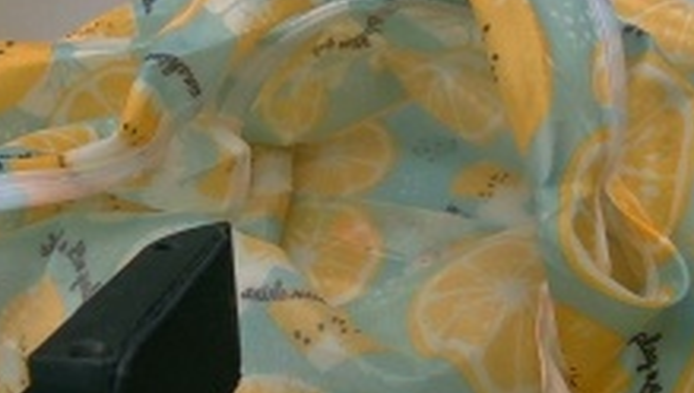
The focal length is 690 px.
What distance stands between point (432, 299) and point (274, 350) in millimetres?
38

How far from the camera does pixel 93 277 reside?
0.174 m

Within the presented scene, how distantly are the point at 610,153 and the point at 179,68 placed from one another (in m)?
0.107

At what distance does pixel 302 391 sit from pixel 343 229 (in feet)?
0.334

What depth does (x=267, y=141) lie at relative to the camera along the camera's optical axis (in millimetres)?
228

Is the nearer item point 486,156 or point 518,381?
point 518,381

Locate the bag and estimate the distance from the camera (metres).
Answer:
(467, 204), 0.223 metres

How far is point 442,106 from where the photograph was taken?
0.216 meters

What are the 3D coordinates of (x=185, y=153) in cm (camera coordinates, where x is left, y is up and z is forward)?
(4.2, 1.1, 19.0)

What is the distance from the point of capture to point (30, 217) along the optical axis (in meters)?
0.189

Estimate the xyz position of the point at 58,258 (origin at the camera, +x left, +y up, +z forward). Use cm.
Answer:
(7.3, -1.6, 18.4)

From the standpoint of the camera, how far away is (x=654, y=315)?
13.0cm

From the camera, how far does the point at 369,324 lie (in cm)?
15.3

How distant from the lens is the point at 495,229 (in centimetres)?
20.9

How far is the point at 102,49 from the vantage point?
0.220 m

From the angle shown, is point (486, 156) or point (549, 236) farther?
point (486, 156)

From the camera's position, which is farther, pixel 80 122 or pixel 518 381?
pixel 80 122

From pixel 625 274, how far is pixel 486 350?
0.111ft
